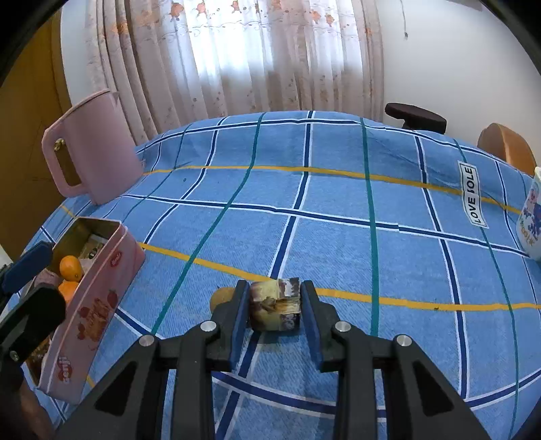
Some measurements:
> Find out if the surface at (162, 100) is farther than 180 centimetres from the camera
no
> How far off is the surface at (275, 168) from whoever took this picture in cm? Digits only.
26.8
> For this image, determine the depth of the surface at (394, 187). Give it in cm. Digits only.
21.2
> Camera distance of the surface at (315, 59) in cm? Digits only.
105.6
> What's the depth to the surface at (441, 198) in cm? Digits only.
18.8
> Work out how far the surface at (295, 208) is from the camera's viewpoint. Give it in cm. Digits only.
21.1
